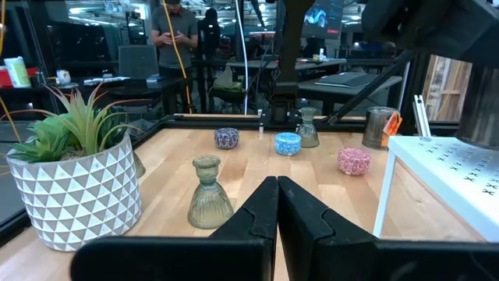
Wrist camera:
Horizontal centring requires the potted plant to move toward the right.
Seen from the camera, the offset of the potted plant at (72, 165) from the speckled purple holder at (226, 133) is 5.5 inches to the left, 1.9 inches down and 13.8 inches back.
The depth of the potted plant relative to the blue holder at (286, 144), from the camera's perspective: closer.
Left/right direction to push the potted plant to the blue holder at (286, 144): right.
